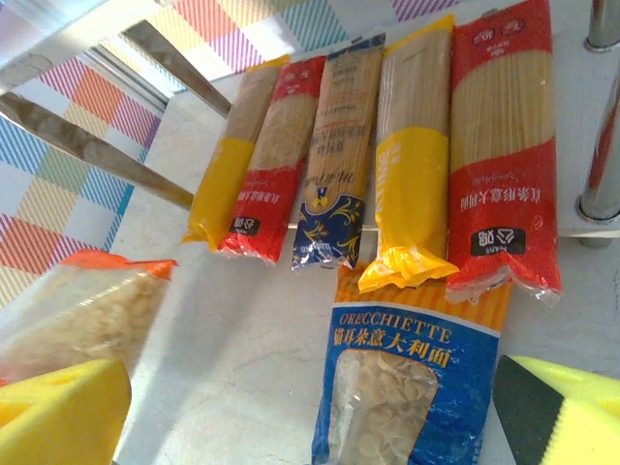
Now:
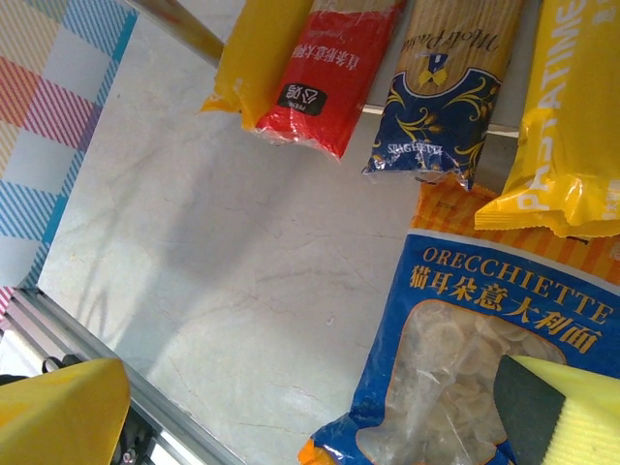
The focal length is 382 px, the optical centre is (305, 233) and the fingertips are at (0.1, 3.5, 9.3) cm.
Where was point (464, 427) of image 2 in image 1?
[387, 449]
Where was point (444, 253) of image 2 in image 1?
[351, 315]
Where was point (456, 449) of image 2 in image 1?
out of view
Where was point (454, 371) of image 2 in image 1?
[367, 401]
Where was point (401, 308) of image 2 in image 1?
[331, 363]
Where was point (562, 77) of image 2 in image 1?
[382, 194]
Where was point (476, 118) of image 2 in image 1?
[348, 223]
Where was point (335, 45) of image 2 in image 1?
[263, 189]
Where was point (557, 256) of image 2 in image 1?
[414, 302]
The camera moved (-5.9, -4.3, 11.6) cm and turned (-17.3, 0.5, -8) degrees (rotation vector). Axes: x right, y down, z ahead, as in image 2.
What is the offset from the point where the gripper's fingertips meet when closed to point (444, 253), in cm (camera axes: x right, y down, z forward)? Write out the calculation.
Match in image 1: (351, 315)
Lens distortion: small
Corrected for the turn = (351, 315) rotated by (17.3, -0.5, 8) degrees = (343, 204)
Disparity in x = 343 - 444 = -101 px
Pixels from centre = 343 - 305 = 38 px
Depth = (focal length · move right - pixels from centre · move ahead) / disparity = (382 · (-5.9) - 38 · 11.6) / (-101) = (-2253.8 - 440.8) / (-101) = -2694.6 / (-101) = 26.7 cm
Right of the camera = (x - centre x) · depth / focal length = (444 - 305) · 26.7 / 382 = 9.7 cm
Down from the camera = (y - centre y) · depth / focal length = (253 - 233) · 26.7 / 382 = 1.4 cm
Offset = (right, down, depth) - fingertips = (9.7, 1.4, 26.7) - (0.1, 3.5, 9.3) = (9.6, -2.1, 17.4) cm
Between the fingers? no
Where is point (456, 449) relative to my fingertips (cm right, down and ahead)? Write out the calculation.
Match in image 1: out of view, so can't triangulate
Depth ≈ 24.6 cm
Right of the camera ≈ 9.9 cm
Down from the camera ≈ 14.0 cm
Offset = (right, down, depth) - fingertips = (9.9, 14.0, 24.6) - (0.1, 3.5, 9.3) = (9.8, 10.5, 15.3) cm
Between the fingers? no
